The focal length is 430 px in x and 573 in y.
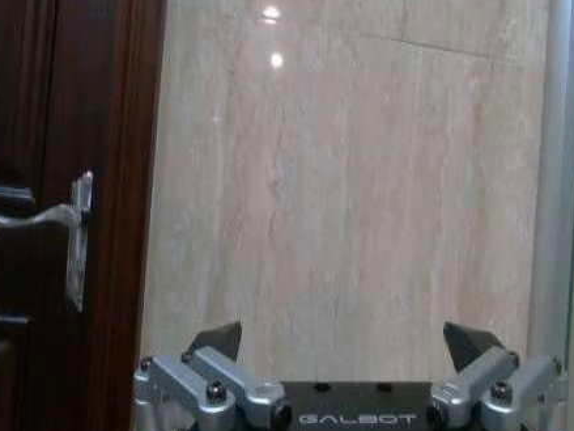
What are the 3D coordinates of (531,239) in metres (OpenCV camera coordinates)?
(0.312, 0.023, 0.514)

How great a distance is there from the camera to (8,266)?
2.064ft

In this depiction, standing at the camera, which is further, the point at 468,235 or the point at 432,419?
the point at 468,235

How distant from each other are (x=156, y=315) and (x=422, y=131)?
0.368 meters

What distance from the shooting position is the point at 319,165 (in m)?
0.519

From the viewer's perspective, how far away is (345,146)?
0.517m

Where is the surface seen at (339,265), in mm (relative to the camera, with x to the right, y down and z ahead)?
(66, 46, 521)

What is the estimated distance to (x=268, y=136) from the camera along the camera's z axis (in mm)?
520

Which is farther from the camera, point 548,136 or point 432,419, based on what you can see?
point 548,136

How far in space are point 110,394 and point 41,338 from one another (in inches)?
7.15

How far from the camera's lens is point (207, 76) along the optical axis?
521 millimetres

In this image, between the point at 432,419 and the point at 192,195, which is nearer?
the point at 432,419

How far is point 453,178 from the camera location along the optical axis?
0.514m

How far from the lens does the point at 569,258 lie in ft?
1.668

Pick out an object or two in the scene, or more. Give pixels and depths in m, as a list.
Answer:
- glossy tile wall (344, 135): 0.517 m

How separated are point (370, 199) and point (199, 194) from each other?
0.688ft

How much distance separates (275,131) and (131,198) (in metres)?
0.180

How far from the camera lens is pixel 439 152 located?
51.4cm
